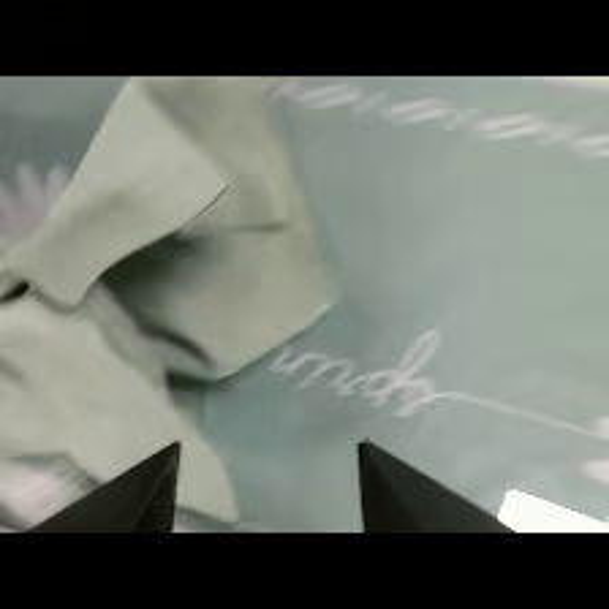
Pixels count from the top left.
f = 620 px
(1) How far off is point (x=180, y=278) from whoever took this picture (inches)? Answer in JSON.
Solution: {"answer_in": 11.1}
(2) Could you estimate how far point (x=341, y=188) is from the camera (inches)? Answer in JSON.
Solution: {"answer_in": 10.4}
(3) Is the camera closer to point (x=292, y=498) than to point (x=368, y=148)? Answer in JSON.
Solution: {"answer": false}
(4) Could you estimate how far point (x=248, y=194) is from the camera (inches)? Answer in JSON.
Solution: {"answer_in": 10.8}
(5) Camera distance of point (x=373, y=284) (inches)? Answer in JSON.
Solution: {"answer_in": 10.7}
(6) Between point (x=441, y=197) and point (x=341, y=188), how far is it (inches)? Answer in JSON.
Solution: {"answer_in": 1.6}
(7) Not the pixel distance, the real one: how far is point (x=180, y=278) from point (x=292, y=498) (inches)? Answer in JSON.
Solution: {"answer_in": 4.8}
